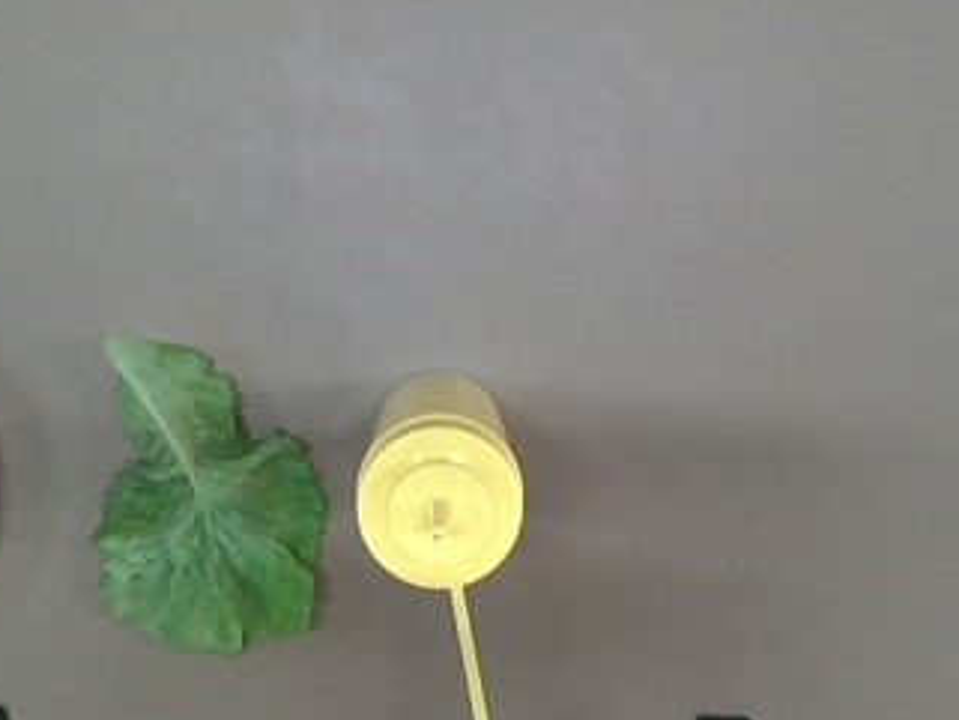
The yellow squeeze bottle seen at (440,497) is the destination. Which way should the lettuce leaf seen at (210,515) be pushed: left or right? right
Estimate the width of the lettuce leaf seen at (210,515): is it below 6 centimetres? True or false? false
